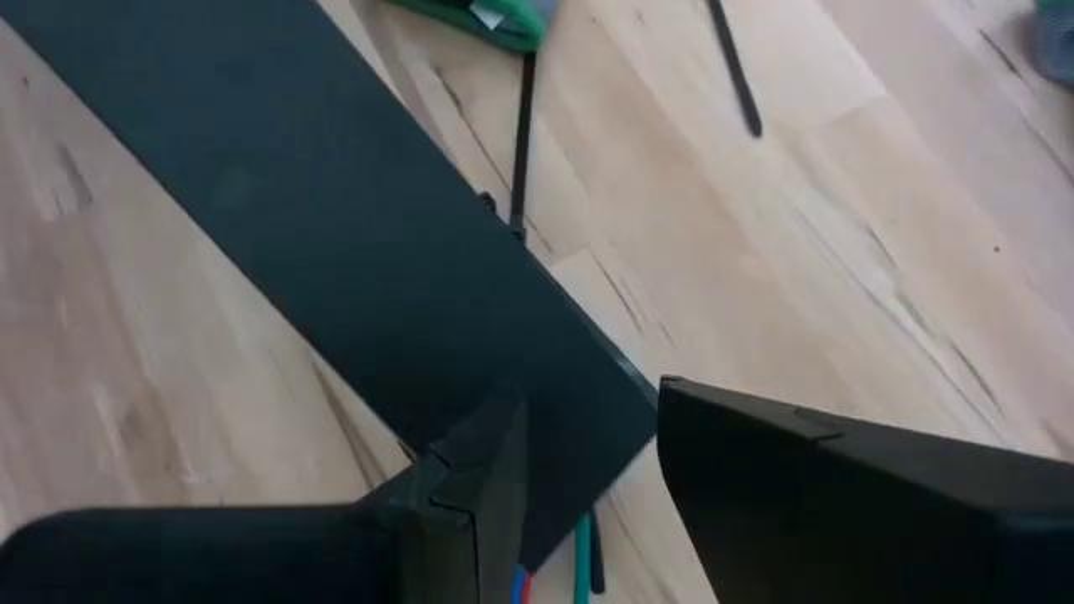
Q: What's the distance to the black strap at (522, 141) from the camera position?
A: 8.1 in
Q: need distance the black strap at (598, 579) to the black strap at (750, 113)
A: 7.1 in
